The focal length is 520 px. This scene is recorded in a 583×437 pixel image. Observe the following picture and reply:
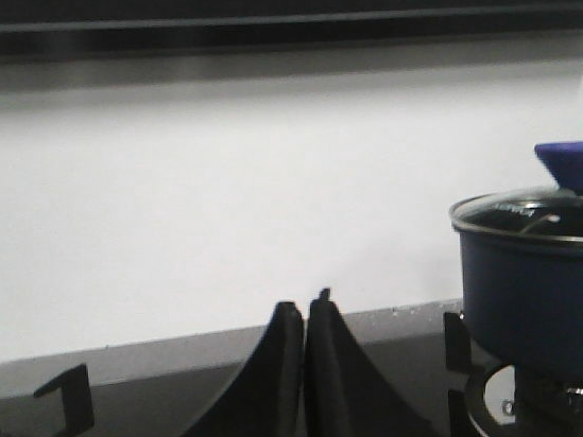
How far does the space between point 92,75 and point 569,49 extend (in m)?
0.540

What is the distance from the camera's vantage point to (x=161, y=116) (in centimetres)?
54.9

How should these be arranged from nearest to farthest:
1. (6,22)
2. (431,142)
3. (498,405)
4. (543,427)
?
(543,427), (498,405), (6,22), (431,142)

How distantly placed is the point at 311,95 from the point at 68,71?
251 millimetres

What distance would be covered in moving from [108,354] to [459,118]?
46.7 centimetres

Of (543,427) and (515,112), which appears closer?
(543,427)

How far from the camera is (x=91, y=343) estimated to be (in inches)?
22.90

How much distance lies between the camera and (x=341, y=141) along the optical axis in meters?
0.583

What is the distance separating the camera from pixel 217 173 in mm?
568

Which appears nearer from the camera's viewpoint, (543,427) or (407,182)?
(543,427)

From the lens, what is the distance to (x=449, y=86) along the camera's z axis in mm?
591

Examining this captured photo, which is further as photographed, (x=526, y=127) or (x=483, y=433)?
(x=526, y=127)

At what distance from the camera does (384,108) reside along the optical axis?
1.917 ft

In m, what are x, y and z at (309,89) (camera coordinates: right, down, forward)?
(0.020, -0.143, 0.568)

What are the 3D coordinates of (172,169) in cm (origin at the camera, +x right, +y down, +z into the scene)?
(-12.7, -5.3, 56.0)

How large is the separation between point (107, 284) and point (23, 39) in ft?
0.843

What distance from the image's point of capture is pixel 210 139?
56.1 centimetres

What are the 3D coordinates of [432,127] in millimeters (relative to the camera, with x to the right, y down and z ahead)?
(164, -105, 596)

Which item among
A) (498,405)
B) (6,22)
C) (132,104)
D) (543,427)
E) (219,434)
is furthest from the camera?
(132,104)

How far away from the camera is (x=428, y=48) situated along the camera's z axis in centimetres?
58.0

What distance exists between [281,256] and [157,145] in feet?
0.600

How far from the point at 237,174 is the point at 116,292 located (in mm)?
181

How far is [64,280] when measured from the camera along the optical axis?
56.4 centimetres
